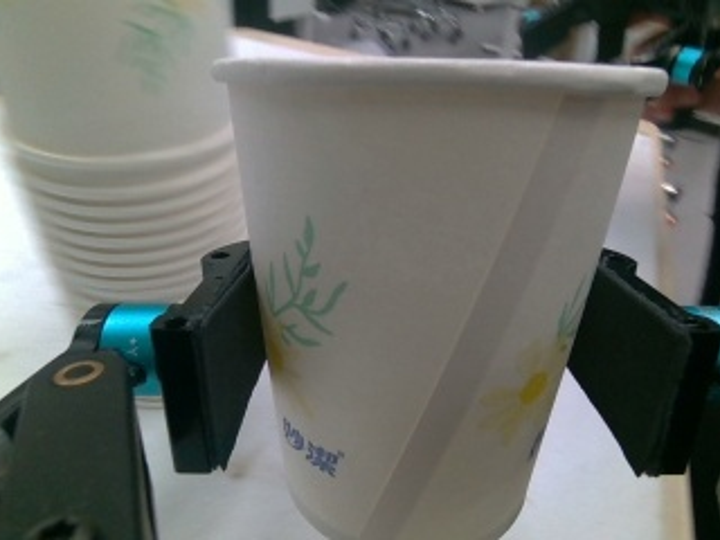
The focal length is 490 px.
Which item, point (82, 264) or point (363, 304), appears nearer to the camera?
point (363, 304)

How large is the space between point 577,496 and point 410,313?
158mm

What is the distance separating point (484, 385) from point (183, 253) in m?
0.116

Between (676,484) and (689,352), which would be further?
(676,484)

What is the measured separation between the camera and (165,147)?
13.5 centimetres

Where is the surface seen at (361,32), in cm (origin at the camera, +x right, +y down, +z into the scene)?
(0.9, -154.6, 316.7)

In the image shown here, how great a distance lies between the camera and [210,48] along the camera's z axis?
134 mm

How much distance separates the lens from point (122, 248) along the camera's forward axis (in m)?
0.146

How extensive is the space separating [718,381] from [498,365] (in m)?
0.033

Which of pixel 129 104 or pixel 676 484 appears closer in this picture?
pixel 129 104

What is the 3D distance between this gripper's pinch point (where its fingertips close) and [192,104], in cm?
8.1

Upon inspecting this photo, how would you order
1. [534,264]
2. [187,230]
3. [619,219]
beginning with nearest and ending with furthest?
[534,264]
[187,230]
[619,219]

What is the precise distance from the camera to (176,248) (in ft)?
0.499

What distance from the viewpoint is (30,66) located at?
12.0cm

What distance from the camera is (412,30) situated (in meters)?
3.492

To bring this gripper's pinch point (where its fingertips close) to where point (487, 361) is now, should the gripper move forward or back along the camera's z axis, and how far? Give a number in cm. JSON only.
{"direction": "back", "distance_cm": 5.0}

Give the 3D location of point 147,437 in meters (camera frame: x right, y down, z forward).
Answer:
(-0.079, 0.062, 0.181)

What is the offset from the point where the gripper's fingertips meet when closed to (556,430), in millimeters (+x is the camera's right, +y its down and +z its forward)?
(69, 59, 85)

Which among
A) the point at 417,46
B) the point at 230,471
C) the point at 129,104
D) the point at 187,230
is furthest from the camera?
the point at 417,46

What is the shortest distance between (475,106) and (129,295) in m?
0.140

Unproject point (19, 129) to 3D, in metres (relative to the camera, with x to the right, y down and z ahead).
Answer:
(-0.091, -0.038, 0.132)

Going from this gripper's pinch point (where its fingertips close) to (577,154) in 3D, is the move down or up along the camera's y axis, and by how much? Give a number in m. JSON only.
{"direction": "up", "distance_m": 0.020}

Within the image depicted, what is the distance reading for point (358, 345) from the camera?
64 mm

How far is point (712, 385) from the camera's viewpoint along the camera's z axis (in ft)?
0.223

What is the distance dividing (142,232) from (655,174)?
1.366 feet

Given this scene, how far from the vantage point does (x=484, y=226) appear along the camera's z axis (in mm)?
55

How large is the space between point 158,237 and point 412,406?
0.109m
